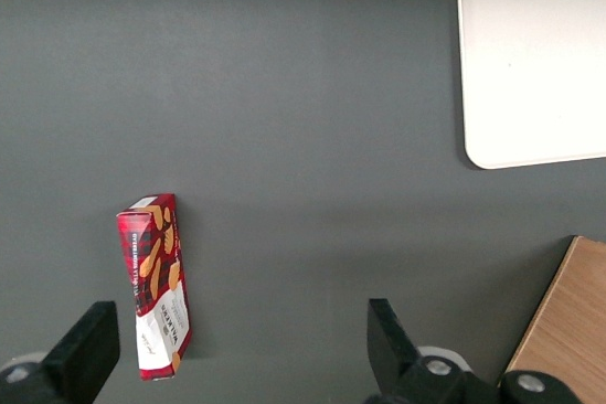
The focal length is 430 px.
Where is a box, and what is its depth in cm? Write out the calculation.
Pixel: (149, 233)
Edge pixels: (144, 198), (167, 376)
Apparent size = √((167 - 144)² + (376 - 198)²) = 179 px
True size ≈ 21.9 cm
Depth = focal length × true size / apparent size = 430 × 21.9 / 179 = 52.6 cm
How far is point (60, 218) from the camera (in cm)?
59.7
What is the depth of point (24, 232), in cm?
59.9
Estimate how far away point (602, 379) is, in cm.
49.2
